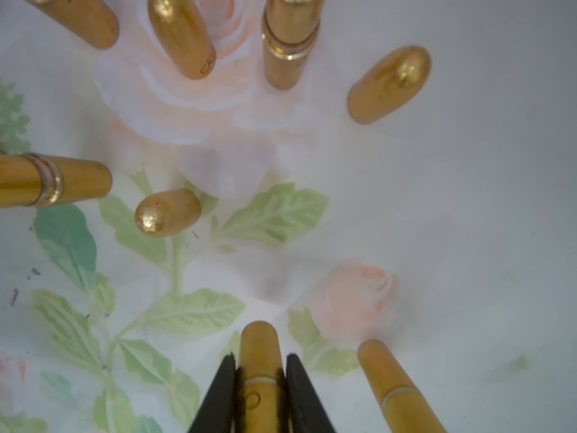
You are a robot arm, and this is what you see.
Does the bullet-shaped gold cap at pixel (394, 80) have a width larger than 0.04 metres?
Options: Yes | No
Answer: No
